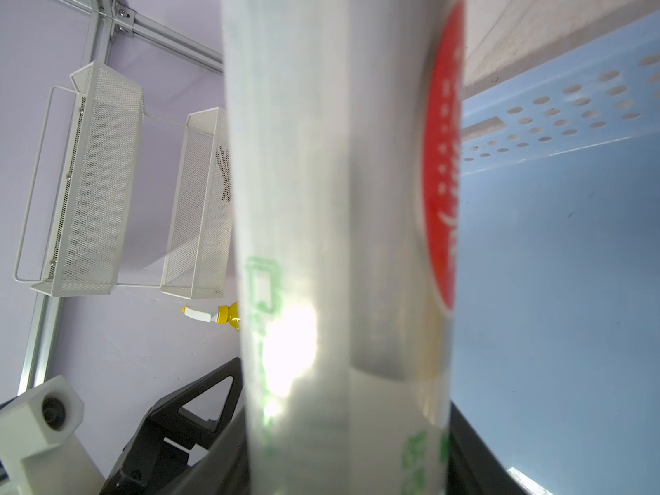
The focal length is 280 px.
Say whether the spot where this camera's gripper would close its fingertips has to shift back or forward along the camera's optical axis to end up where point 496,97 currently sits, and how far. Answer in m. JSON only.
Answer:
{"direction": "forward", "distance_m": 0.076}

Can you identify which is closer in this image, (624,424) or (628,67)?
(628,67)

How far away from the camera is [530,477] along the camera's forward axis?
19.6 cm

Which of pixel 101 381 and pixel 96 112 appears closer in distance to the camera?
pixel 96 112

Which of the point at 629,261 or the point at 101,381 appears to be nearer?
the point at 629,261

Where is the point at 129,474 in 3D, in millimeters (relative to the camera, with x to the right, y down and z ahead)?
(-138, 146, 203)

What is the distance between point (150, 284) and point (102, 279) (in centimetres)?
9.8

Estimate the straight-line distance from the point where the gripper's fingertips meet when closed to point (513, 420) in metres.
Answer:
0.193

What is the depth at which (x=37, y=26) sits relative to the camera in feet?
1.721

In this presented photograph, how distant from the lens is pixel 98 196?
0.488 meters

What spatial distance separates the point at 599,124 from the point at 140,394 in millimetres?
787

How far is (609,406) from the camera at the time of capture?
0.534 ft

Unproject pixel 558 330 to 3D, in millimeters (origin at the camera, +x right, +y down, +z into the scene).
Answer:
(163, 55, 189)

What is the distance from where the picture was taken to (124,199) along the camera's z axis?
0.518 m

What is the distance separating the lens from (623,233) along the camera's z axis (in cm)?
16.4

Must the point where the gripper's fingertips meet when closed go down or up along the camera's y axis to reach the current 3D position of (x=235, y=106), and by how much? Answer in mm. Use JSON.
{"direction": "up", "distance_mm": 77}

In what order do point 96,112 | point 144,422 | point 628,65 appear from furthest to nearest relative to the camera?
point 96,112, point 144,422, point 628,65

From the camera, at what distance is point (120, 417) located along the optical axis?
1.906 feet

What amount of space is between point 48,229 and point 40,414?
18.49 inches

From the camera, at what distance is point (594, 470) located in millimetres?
166

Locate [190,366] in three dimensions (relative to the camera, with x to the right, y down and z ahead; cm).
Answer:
(-30.6, 24.5, 63.8)

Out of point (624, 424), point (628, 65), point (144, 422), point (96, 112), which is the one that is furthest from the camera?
point (96, 112)

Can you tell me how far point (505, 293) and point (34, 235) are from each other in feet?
2.301

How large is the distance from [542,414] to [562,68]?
21.1 cm

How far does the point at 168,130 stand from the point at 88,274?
309 millimetres

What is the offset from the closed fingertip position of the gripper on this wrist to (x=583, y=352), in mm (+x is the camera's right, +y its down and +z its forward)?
(163, 16, 80)

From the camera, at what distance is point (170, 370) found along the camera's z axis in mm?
621
